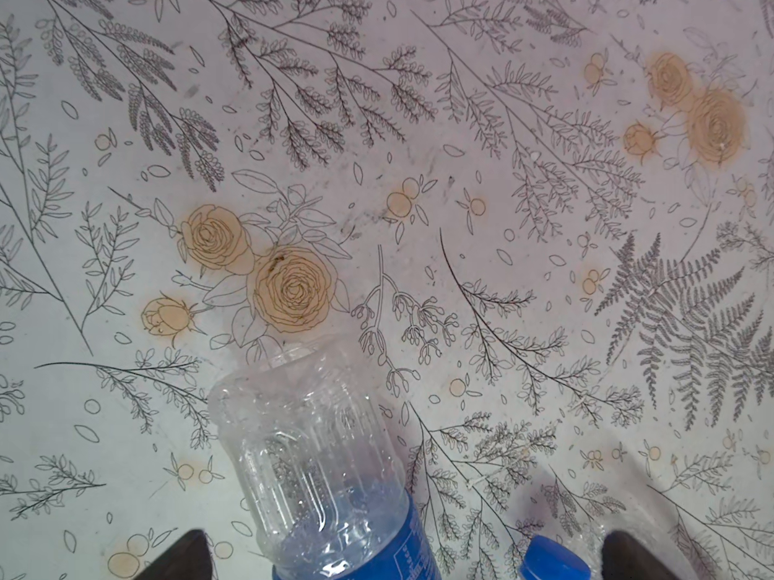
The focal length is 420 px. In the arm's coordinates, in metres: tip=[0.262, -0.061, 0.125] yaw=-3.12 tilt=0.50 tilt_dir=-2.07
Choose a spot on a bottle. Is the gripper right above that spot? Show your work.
Bottle: at (304, 438)
Where the gripper would land: (351, 410)
Gap right in the picture ≈ -0.023 m
Gap up in the picture ≈ -0.011 m
Picture right, in the arm's axes = (cos(yaw), sin(yaw)) = (cos(-3.12), sin(-3.12)) = (-1.000, -0.022)
Picture up, in the arm's axes = (-sin(yaw), cos(yaw)) = (0.022, -1.000)
Move = gap right · picture right + gap up · picture up = -0.023 · (-1.000, -0.022) + (-0.011) · (0.022, -1.000) = (0.023, 0.012) m
Goal = tip + move = (0.262, -0.061) + (0.023, 0.012) = (0.285, -0.049) m
Length of the move = √(0.023² + 0.012²) = 0.026 m
Lined up (within 0.02 m)? 0.026 ≥ 0.02, so no
